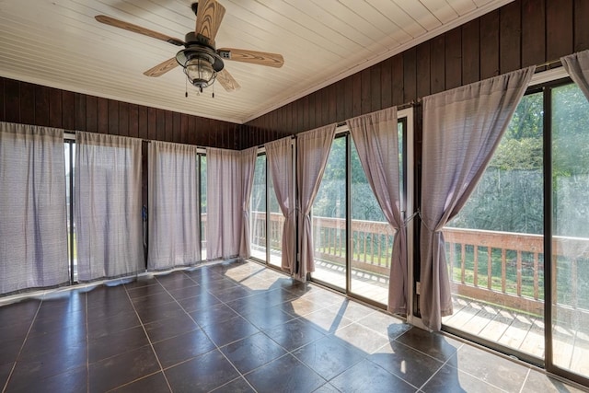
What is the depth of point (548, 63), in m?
1.893
